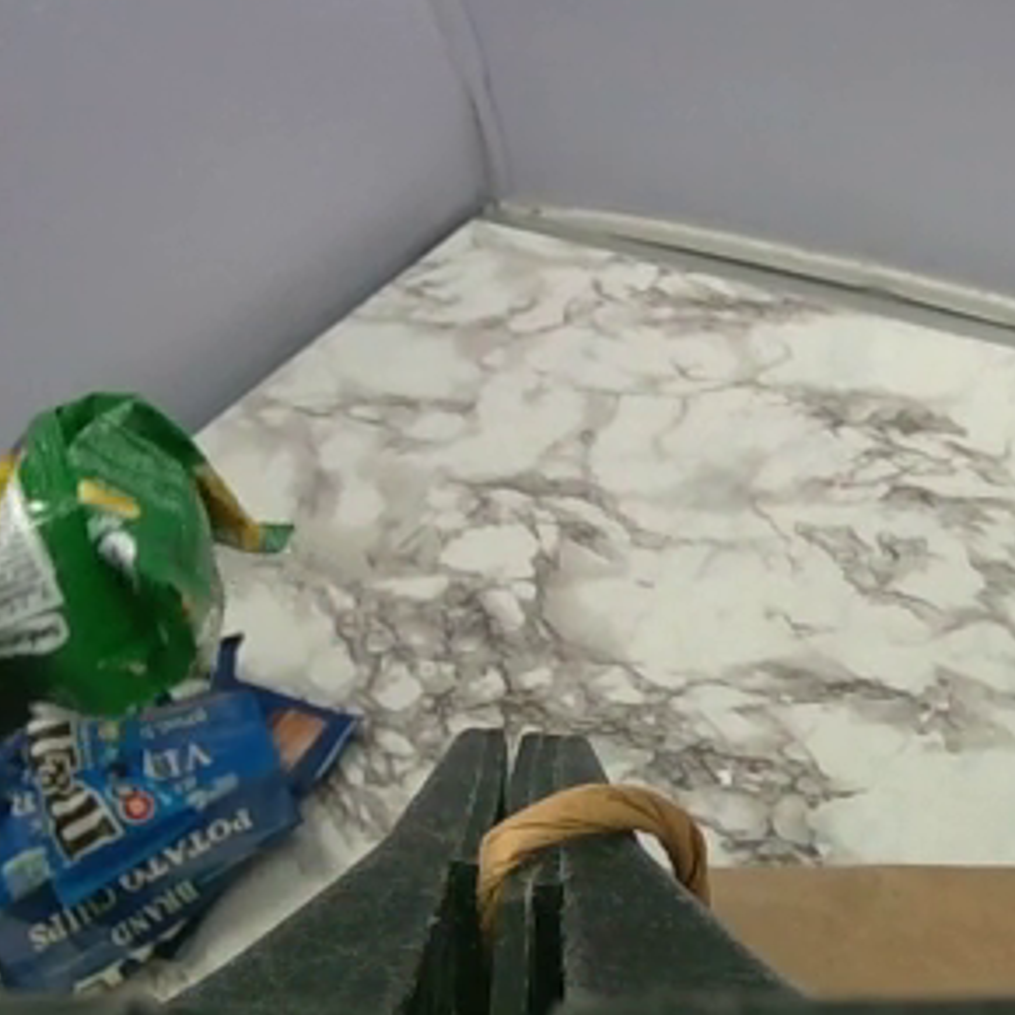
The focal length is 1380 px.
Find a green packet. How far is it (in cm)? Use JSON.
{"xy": [71, 572], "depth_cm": 34.9}
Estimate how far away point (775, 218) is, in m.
0.84
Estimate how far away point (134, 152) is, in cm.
81.2
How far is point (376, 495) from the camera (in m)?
0.77
